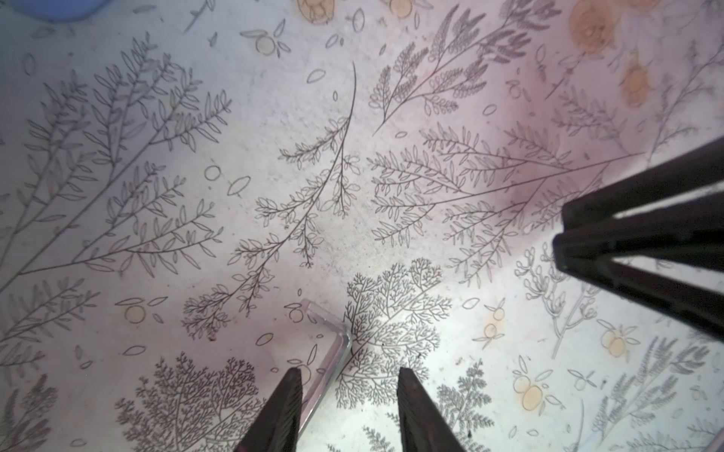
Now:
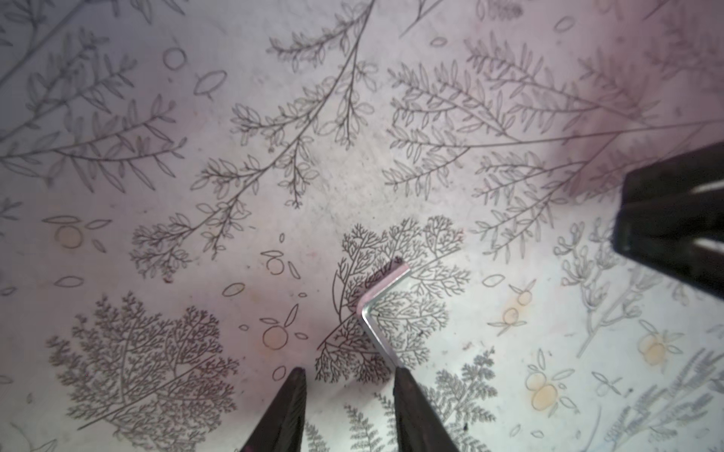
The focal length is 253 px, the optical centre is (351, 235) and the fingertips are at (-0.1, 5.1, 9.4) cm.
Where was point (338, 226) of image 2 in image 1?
[342, 277]
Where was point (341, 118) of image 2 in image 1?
[336, 196]
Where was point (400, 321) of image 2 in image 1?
[400, 347]
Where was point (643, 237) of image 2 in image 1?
[573, 258]
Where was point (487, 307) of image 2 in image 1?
[470, 326]
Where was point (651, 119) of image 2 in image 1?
[568, 165]
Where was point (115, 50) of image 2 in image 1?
[170, 173]
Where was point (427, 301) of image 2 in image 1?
[420, 328]
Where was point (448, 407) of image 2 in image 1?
[452, 417]
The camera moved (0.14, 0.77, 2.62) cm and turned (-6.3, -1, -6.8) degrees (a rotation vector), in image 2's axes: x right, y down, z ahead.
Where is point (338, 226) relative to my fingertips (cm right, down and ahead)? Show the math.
Match in image 1: (342, 277)
Lens distortion: small, but non-square pixels can throw off triangulation
Estimated depth ≈ 9.0 cm
Right of the camera = (x - centre x) · depth / focal length = (338 - 351) · 9.0 / 253 = -0.5 cm
Down from the camera = (y - centre y) · depth / focal length = (226 - 235) · 9.0 / 253 = -0.3 cm
Offset = (right, down, depth) - fingertips = (-0.5, -0.3, 9.0) - (-0.1, 5.1, 9.4) = (-0.4, -5.4, -0.4) cm
Between the fingers? no
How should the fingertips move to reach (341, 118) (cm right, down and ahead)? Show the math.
Match in image 1: (336, 196)
Lens distortion: small
With the camera's turn undone = (336, 196) rotated by (6.3, 1, 6.8) degrees = (347, 166)
Disparity in y = 166 - 118 = 48 px
Pixels from centre = 166 - 235 = -69 px
Depth = (focal length · move down - pixels from centre · move ahead) / disparity = (253 · 0.77 - (-69) · 2.62) / 48 = (194.81 - (-180.78)) / 48 = 375.59 / 48 = 7.8 cm
Right of the camera ≈ -0.3 cm
Down from the camera ≈ -3.4 cm
Offset = (right, down, depth) - fingertips = (-0.3, -3.4, 7.8) - (-0.1, 5.1, 9.4) = (-0.2, -8.5, -1.6) cm
Between the fingers? no
